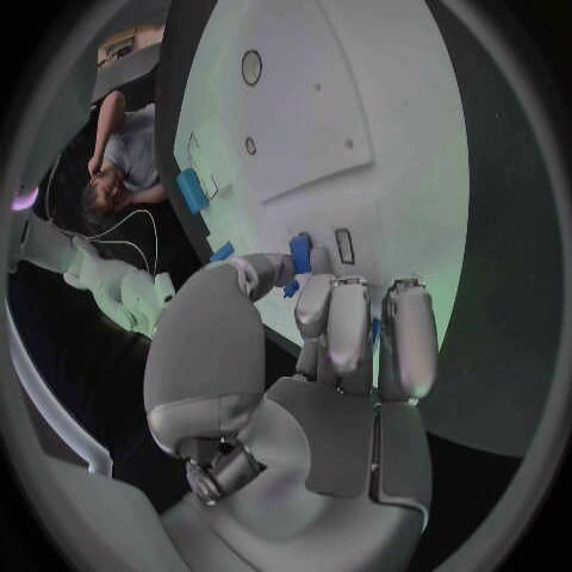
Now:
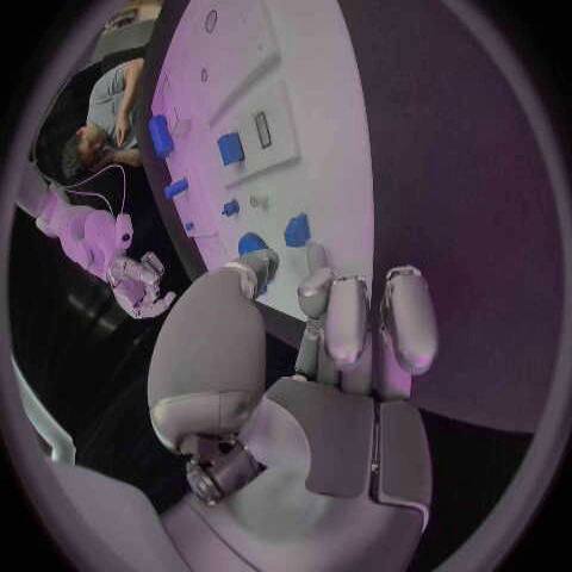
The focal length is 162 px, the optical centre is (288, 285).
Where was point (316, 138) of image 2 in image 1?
[408, 273]
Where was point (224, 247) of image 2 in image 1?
[277, 305]
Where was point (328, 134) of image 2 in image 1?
[422, 274]
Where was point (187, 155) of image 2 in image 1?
[230, 219]
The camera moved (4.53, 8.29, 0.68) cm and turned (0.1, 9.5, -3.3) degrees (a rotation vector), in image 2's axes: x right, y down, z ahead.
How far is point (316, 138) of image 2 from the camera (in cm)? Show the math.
Match in image 1: (408, 273)
Lens distortion: too large to triangulate
Estimated depth ≈ 9.7 cm
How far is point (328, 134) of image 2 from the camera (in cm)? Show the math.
Match in image 1: (422, 274)
Lens distortion: too large to triangulate
Estimated depth ≈ 9.1 cm
